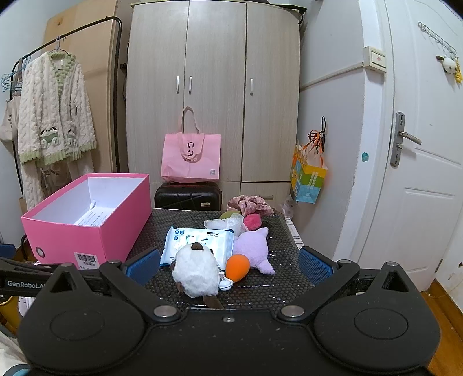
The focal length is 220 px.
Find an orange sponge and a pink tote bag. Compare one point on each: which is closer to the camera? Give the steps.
Orange sponge: pixel (237, 267), depth ≈ 34.5 cm
Pink tote bag: pixel (191, 158), depth ≈ 114.5 cm
Compare the depths: 34.5 < 114.5
Answer: orange sponge
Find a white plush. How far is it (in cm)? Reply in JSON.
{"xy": [197, 270], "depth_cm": 29.6}
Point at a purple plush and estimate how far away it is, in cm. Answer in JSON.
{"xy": [253, 247], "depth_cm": 38.9}
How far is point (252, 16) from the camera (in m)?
0.955
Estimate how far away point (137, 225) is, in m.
0.461
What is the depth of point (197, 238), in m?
0.398
